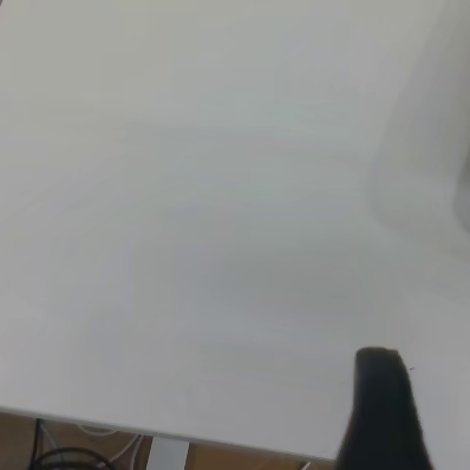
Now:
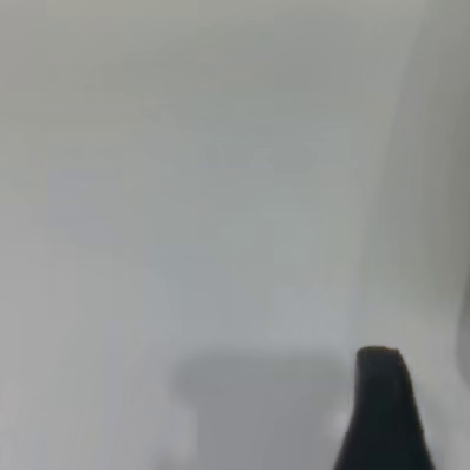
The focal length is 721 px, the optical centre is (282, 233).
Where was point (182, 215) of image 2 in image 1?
[252, 83]
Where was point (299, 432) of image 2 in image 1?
[321, 247]
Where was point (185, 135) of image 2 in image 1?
[264, 31]
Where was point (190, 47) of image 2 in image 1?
out of view
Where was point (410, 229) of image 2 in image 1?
[430, 122]
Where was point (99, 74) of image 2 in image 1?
out of view
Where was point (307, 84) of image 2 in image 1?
[364, 14]
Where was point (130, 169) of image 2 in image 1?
[216, 46]
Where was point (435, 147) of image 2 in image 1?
[456, 70]
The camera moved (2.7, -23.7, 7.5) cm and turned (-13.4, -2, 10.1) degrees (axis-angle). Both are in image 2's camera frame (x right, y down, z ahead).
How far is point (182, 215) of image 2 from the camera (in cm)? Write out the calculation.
Same point in image 1: (252, 83)
Lens distortion: small
Without the rotation = (252, 83) rotated by (13.4, 2, -10.1) degrees = (232, -98)
Shift in y = -98 - 215 = -313 px
Pixels from centre = -98 - 233 = -331 px
Depth = (focal length · move down - pixels from centre · move ahead) / shift = (721 · (-23.7) - (-331) · 7.5) / (-313) = (-17087.7 - (-2482.5)) / (-313) = -14605.2 / (-313) = 46.7 cm
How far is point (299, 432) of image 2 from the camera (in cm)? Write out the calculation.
Same point in image 1: (321, 247)
Lens distortion: small
Without the rotation = (321, 247) rotated by (13.4, 2, -10.1) degrees = (334, 67)
Shift in y = 67 - 432 = -365 px
Pixels from centre = 67 - 233 = -166 px
Depth = (focal length · move down - pixels from centre · move ahead) / shift = (721 · (-23.7) - (-166) · 7.5) / (-365) = (-17087.7 - (-1245)) / (-365) = -15842.7 / (-365) = 43.4 cm
